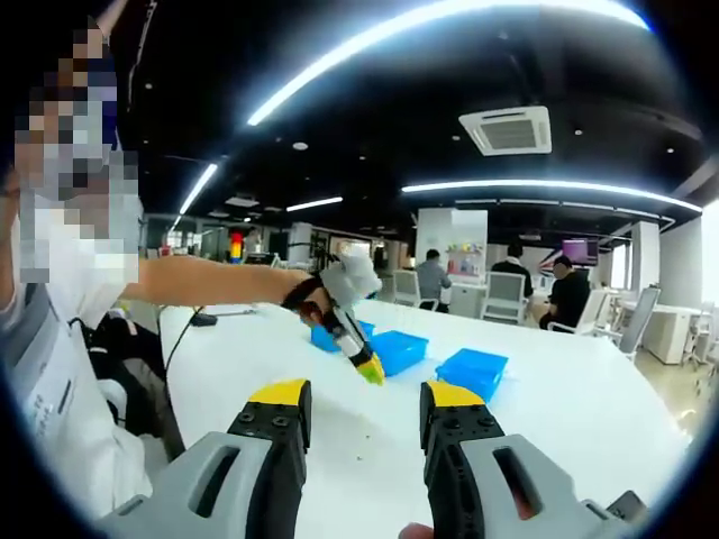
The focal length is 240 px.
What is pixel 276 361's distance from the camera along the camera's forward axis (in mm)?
506

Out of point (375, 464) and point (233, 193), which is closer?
point (375, 464)

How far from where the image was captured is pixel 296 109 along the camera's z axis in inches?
88.27

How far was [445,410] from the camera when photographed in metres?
0.08

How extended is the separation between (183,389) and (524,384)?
702mm

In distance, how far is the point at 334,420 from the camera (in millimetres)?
315

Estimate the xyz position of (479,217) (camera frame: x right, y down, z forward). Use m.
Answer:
(2.102, -1.011, 3.898)

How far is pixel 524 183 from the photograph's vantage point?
3048 mm

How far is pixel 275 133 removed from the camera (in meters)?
2.74

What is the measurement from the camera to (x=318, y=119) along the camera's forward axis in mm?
2467

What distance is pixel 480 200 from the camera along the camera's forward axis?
4504 mm

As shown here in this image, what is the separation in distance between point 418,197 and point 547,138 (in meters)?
3.07

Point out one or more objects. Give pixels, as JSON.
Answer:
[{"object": "white shirt", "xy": [56, 382]}, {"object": "blue bins", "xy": [399, 348]}]

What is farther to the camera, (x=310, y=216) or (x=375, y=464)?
(x=310, y=216)

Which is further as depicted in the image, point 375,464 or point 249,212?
point 249,212

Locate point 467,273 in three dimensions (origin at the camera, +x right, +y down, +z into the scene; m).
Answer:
(1.790, 0.015, 3.823)

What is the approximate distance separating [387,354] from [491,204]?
5119 millimetres

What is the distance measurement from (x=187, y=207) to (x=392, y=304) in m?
6.21
